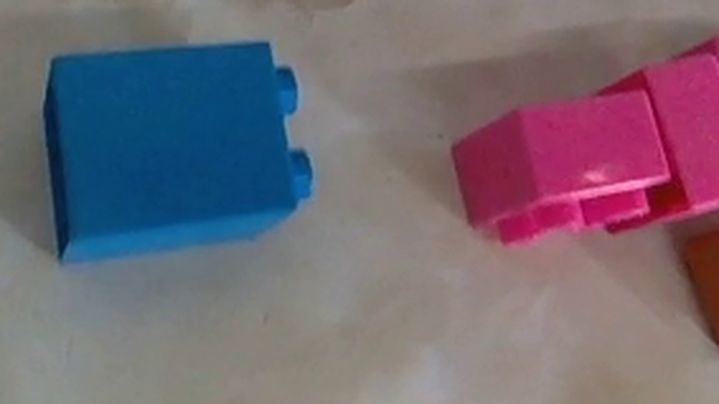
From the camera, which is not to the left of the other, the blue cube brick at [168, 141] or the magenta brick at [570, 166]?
The magenta brick.
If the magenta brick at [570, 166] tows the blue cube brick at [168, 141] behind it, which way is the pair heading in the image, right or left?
Right.
